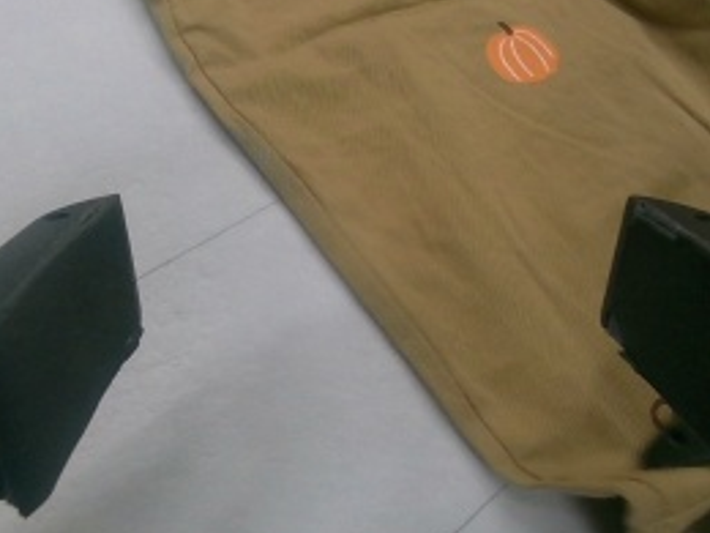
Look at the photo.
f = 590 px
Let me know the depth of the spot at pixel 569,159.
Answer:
Roughly 18.8 cm.
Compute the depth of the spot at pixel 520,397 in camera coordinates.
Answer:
Roughly 14.8 cm.
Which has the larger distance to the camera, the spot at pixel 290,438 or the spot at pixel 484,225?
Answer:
The spot at pixel 484,225.
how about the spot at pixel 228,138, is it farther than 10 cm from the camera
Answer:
Yes.
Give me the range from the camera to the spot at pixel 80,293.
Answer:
Roughly 8.1 cm.
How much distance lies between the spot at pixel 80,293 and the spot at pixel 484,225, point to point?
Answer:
Roughly 11.8 cm.
